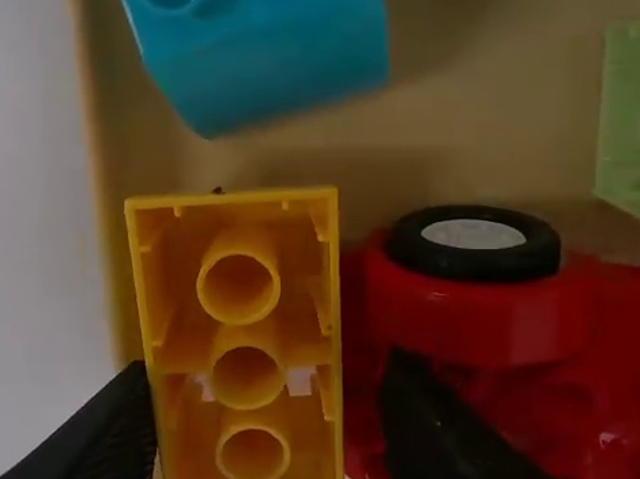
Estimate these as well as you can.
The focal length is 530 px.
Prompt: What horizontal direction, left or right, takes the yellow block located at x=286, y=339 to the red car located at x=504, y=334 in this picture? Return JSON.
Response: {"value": "right"}

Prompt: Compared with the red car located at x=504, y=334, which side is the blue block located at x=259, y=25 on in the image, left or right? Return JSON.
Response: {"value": "left"}

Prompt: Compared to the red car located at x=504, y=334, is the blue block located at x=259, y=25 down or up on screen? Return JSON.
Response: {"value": "up"}

